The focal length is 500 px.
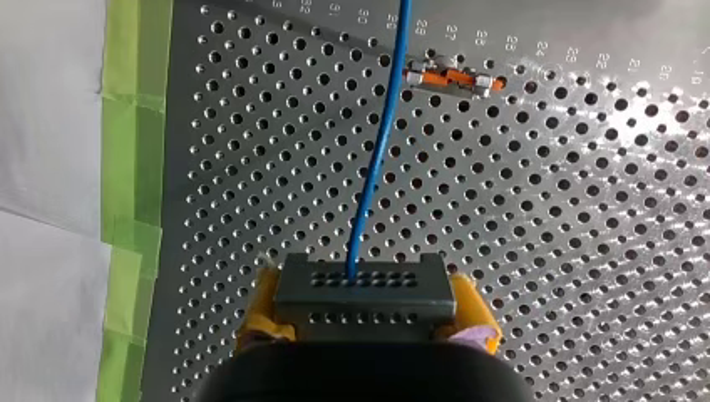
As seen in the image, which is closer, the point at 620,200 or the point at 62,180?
the point at 620,200

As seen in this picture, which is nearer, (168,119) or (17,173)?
(168,119)

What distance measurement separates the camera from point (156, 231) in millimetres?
409

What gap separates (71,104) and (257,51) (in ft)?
0.50

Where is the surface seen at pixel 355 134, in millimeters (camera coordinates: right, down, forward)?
(-1, -58, 365)

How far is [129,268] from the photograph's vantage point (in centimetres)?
42.3

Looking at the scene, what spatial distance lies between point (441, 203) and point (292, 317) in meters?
0.26

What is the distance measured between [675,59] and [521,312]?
0.664 feet

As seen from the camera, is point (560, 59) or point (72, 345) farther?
point (72, 345)

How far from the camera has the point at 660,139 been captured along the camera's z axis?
339mm

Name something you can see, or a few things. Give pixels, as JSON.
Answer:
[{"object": "connector", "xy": [369, 282]}]

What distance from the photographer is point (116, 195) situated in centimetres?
40.4

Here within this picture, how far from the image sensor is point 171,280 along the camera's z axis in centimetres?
42.1

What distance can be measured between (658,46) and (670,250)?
0.462ft

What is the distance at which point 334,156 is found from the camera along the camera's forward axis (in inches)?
14.61

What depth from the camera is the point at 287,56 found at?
0.36 metres

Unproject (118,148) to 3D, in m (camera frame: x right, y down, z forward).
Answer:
(-0.185, -0.052, 0.392)

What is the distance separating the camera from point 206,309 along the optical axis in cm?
42.4
